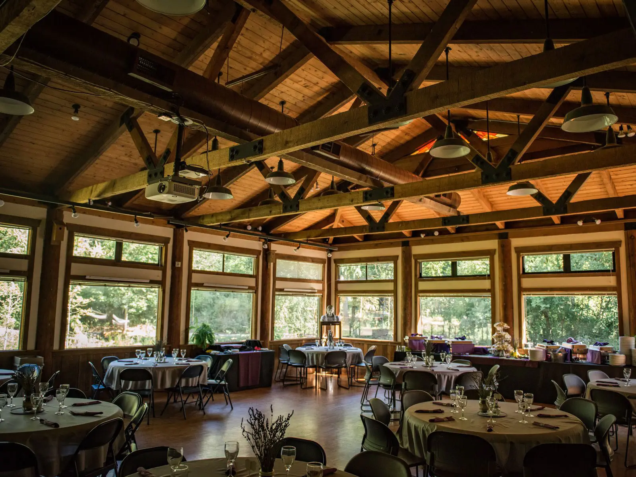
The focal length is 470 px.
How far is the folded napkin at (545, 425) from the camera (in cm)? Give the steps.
Opposite edges: (532, 423), (558, 428)
True size: about 24.0 cm
Size in pixels = sqrt((558 - 532)^2 + (428 - 423)^2) = 26 px
Depth = focal length * true size / size in pixels = 470 * 24.0 / 26 = 433.8 cm
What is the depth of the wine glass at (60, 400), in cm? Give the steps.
Opposite edges: (62, 388), (58, 414)
True size: about 24.6 cm
Size in pixels = sqrt((62 - 58)^2 + (414 - 388)^2) = 26 px
Depth = focal length * true size / size in pixels = 470 * 24.6 / 26 = 444.7 cm
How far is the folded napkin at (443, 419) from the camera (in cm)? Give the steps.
Opposite edges: (428, 420), (454, 418)
True size: about 23.8 cm
Size in pixels = sqrt((454 - 428)^2 + (420 - 418)^2) = 26 px
Depth = focal length * true size / size in pixels = 470 * 23.8 / 26 = 430.2 cm
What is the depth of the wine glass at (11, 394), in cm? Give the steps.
Opposite edges: (12, 382), (10, 407)
True size: about 24.2 cm
Size in pixels = sqrt((12 - 10)^2 + (407 - 382)^2) = 25 px
Depth = focal length * true size / size in pixels = 470 * 24.2 / 25 = 455.0 cm
